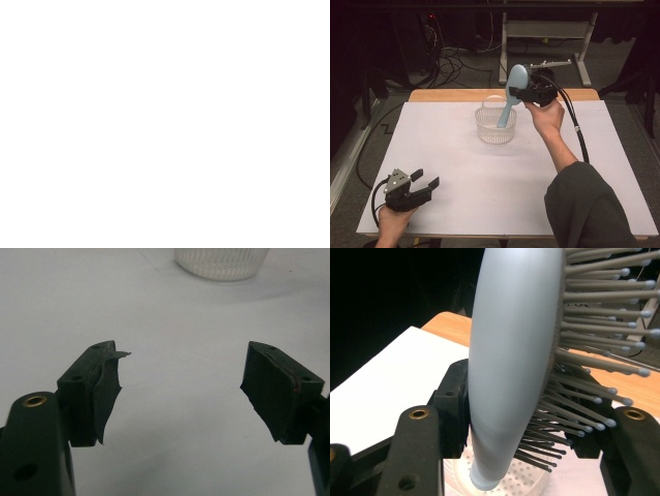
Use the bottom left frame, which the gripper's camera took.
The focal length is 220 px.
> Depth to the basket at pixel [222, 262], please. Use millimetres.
266 mm
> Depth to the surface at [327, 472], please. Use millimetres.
66 mm
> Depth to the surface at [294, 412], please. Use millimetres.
78 mm
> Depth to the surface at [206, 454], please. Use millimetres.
139 mm
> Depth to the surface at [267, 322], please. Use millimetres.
244 mm
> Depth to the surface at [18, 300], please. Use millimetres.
218 mm
